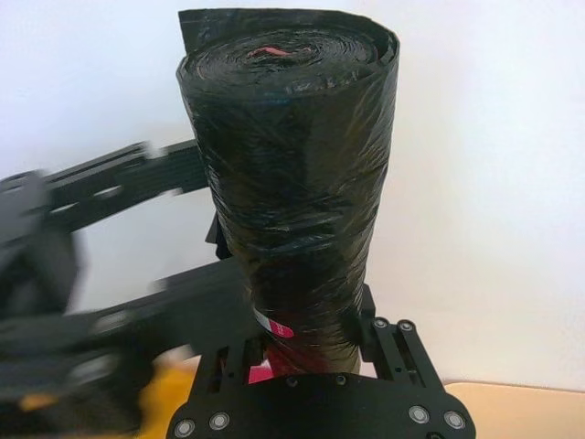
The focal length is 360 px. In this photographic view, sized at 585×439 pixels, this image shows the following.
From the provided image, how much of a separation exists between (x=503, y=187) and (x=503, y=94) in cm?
5.7

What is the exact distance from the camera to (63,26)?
219 mm

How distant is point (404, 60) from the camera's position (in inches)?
7.74

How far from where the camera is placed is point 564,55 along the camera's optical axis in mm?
178

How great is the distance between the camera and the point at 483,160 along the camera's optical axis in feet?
0.701

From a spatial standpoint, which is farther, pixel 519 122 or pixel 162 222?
pixel 162 222

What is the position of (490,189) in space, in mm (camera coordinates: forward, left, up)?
(222, -122, 19)

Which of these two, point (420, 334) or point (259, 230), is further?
point (420, 334)

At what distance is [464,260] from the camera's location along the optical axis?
9.93 inches

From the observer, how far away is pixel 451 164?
0.220 metres

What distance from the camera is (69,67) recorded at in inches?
9.13

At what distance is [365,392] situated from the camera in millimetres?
103

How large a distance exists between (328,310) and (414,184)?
5.38 inches

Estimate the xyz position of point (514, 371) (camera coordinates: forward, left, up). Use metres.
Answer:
(0.297, -0.184, -0.127)

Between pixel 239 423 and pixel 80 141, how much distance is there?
243 millimetres

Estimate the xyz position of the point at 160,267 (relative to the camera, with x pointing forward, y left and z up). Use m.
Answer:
(0.309, 0.115, -0.041)

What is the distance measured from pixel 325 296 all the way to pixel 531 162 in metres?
0.168

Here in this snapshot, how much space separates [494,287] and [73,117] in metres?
0.324

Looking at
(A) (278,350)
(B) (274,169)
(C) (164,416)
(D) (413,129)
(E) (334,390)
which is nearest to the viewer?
(B) (274,169)

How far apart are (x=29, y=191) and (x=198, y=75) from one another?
78 mm

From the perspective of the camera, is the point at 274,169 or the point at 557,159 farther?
the point at 557,159

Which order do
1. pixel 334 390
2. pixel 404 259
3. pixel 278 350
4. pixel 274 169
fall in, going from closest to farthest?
pixel 274 169, pixel 334 390, pixel 278 350, pixel 404 259

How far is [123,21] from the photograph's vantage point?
21.2 cm
